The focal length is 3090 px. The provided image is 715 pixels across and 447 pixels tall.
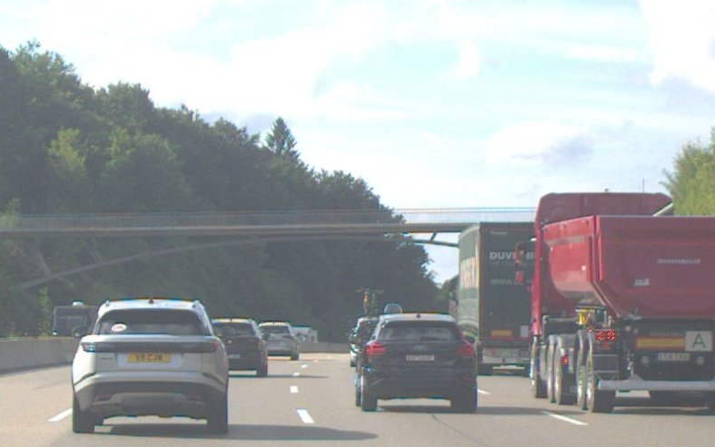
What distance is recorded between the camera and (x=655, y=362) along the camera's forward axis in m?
46.3

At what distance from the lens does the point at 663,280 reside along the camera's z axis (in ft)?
150

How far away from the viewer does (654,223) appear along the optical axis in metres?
45.9

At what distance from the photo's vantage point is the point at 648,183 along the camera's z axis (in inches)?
2176

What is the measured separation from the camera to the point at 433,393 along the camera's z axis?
1815 inches

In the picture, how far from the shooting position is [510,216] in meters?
78.8
